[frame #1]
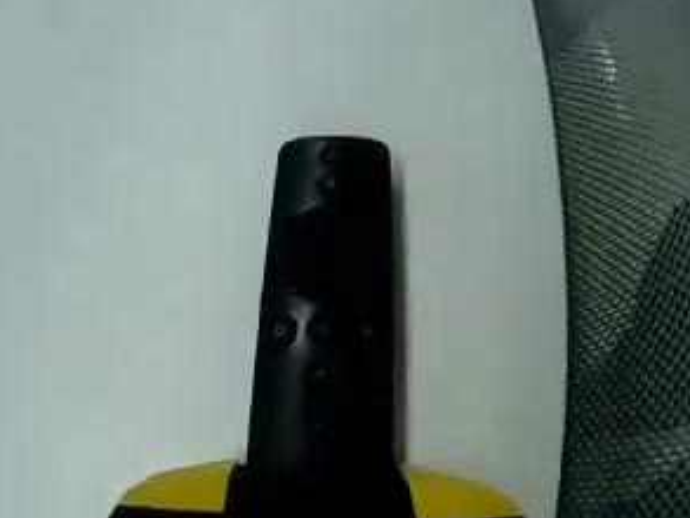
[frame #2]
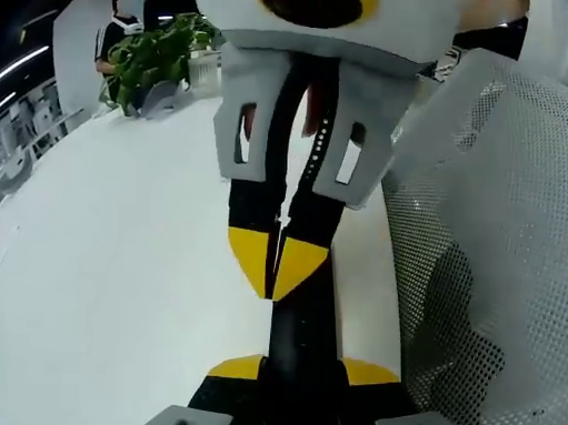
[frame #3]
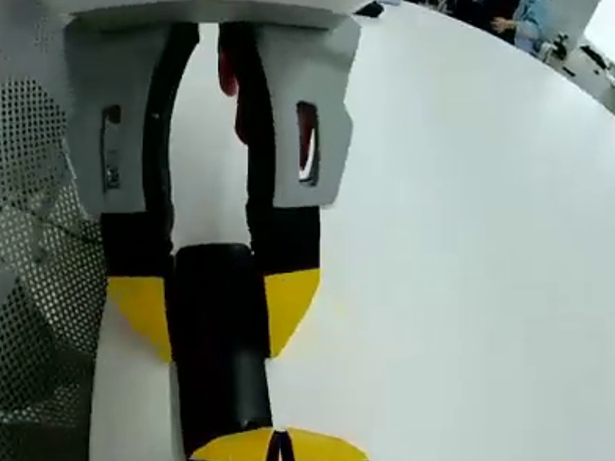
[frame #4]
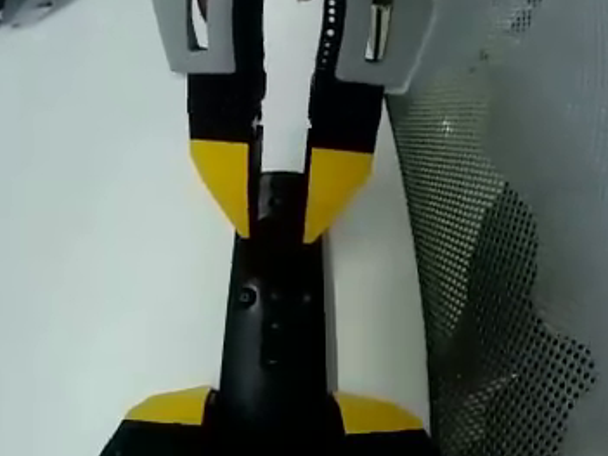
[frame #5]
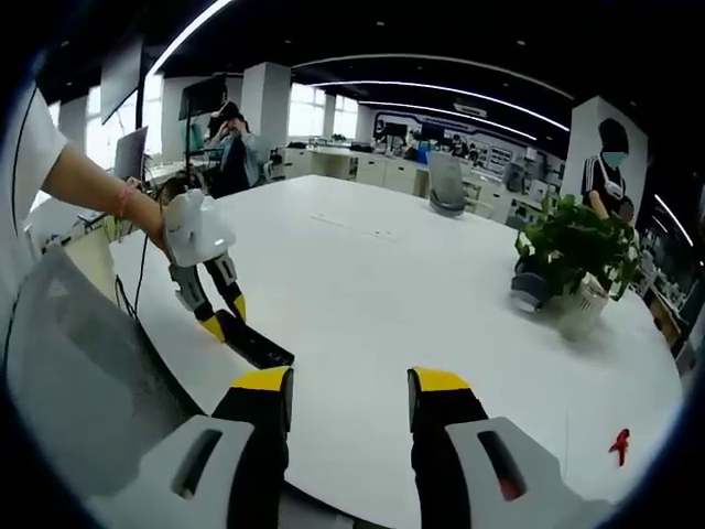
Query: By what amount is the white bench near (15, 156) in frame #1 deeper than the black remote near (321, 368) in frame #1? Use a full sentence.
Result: Compared with the black remote near (321, 368) in frame #1, the white bench near (15, 156) in frame #1 is farther from the lens by 5.0cm.
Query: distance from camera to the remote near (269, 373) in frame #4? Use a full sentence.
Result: The range from the camera to the remote near (269, 373) in frame #4 is 11.9cm.
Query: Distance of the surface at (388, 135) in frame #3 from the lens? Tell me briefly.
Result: The depth of the surface at (388, 135) in frame #3 is 24.7cm.
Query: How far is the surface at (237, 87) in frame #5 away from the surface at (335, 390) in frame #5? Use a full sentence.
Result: The distance from the surface at (237, 87) in frame #5 to the surface at (335, 390) in frame #5 is 531.3cm.
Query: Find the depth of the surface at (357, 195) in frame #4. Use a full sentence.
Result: The surface at (357, 195) in frame #4 has a depth from the camera of 18.9cm.
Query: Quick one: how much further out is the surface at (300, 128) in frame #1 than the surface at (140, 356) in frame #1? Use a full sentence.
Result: The surface at (300, 128) in frame #1 is farther from the camera than the surface at (140, 356) in frame #1 by 4.0cm.
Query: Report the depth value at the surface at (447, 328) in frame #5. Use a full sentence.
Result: The estimated depth of the surface at (447, 328) in frame #5 from the camera is 35.5cm.
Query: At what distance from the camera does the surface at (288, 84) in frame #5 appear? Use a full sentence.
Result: The surface at (288, 84) in frame #5 appears at a camera distance of 322.3cm.
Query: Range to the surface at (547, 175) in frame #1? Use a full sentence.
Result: The z-distance from the camera to the surface at (547, 175) in frame #1 is 17.4cm.
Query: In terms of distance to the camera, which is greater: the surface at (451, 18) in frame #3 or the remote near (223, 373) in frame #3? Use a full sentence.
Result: Between the surface at (451, 18) in frame #3 and the remote near (223, 373) in frame #3, the one lying at greater depth is the surface at (451, 18) in frame #3.
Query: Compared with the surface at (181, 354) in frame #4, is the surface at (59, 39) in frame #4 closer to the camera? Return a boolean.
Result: False
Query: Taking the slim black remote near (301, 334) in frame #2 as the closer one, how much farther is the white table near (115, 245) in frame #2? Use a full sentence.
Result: Compared with the slim black remote near (301, 334) in frame #2, the white table near (115, 245) in frame #2 is farther from the lens by 6.7cm.
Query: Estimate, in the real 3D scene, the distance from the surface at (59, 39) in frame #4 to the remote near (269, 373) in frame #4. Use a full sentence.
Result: Measured in 3D, the distance from the surface at (59, 39) in frame #4 to the remote near (269, 373) in frame #4 is 42.8cm.
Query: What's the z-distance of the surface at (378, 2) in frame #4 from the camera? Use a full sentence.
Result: The surface at (378, 2) in frame #4 is at a depth of 9.2cm.
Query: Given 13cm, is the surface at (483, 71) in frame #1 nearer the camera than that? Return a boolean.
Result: False
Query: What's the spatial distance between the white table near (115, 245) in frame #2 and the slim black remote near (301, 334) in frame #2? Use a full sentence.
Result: The distance separating the white table near (115, 245) in frame #2 and the slim black remote near (301, 334) in frame #2 is roughly 19.0cm.
